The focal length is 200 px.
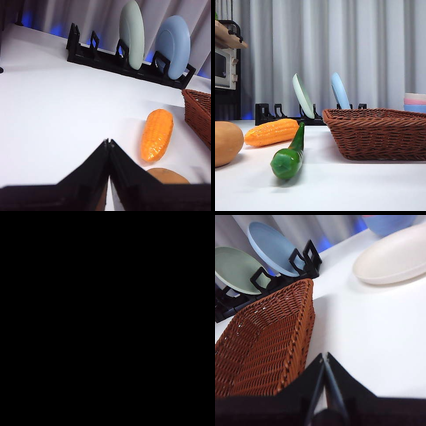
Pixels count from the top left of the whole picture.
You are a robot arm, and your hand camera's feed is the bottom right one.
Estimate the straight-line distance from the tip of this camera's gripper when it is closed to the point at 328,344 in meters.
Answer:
0.18

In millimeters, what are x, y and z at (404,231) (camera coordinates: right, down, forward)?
(193, -206, 455)

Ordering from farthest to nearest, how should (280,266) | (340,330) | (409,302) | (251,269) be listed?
(251,269) → (280,266) → (340,330) → (409,302)

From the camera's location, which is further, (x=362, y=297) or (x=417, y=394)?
(x=362, y=297)

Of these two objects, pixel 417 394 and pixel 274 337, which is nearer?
pixel 417 394

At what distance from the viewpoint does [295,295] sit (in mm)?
410

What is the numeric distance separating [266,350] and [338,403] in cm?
31.0

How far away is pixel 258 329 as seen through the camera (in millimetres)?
447

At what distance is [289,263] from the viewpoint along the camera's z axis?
2.005 ft

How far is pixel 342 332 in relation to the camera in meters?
0.32

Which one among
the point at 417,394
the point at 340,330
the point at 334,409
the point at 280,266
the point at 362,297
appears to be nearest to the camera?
the point at 334,409

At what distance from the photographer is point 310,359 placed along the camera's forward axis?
0.31 m

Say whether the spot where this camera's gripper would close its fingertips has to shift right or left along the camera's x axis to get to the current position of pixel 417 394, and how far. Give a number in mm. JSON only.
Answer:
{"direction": "right", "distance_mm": 91}

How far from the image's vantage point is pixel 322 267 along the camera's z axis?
2.050 feet

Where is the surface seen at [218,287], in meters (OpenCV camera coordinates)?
(-0.453, -0.148, 0.895)

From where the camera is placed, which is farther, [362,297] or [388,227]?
[388,227]

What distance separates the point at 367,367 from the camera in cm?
24.4

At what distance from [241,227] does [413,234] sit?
23.41 inches

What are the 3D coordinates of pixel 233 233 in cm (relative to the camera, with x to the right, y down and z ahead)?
(-33.1, -33.3, 76.6)

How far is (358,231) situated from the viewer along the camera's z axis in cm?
73.1

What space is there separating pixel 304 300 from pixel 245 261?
458mm

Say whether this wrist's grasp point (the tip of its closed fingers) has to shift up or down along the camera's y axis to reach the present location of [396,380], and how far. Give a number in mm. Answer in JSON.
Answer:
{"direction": "down", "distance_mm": 39}

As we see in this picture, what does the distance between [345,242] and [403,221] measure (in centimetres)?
25.8

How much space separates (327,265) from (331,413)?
1.906ft

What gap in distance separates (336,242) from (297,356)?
24.37 inches

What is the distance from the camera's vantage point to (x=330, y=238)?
752 mm

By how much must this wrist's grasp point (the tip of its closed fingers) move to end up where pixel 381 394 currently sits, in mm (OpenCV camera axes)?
(62, 53, 76)
